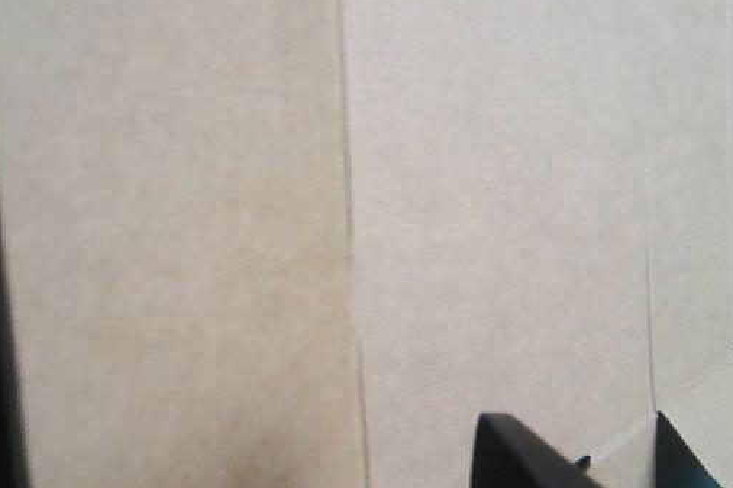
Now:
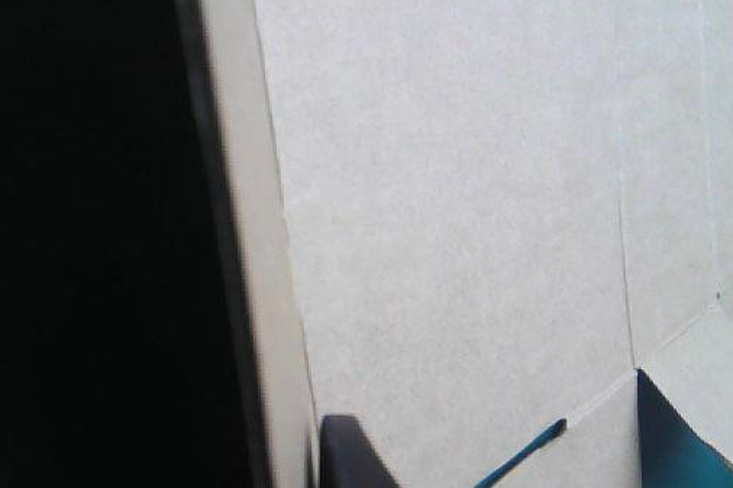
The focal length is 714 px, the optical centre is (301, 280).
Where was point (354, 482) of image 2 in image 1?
on the gripper
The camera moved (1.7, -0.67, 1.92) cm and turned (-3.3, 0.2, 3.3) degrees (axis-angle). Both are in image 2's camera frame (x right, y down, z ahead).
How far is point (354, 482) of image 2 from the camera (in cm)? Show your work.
Match in image 1: it moves with the camera, so can't triangulate
Estimated depth ≈ 9.2 cm
